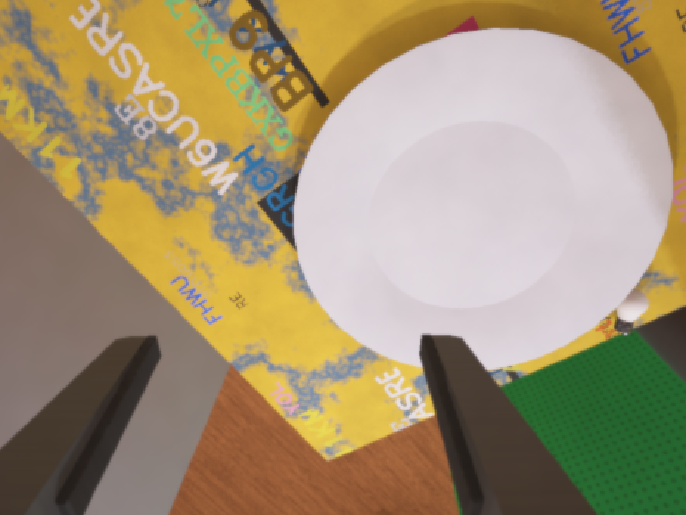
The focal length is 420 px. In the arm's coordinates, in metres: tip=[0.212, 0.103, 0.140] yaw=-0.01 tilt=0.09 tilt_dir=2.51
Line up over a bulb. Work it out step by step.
Bulb: pixel (630, 310)
Going straight down, the gripper lands at: (335, 158)
Gap right in the image: about 0.217 m
Gap up in the image: about -0.109 m
Image right, in the arm's axes = (cos(yaw), sin(yaw)) = (cos(-0.01), sin(-0.01)) = (1.000, -0.010)
Image up, in the arm's axes = (-sin(yaw), cos(yaw)) = (0.010, 1.000)
Move = gap right * image right + gap up * image up = 0.217 * (1.000, -0.010) + (-0.109) * (0.010, 1.000) = (0.216, -0.111) m
Target = tip + move = (0.212, 0.103) + (0.216, -0.111) = (0.428, -0.008) m
Distance to move = sqrt(0.216^2 + (-0.111)^2) = 0.243 m
Already lined up (within 0.02 m)? 0.243 >= 0.02, so no
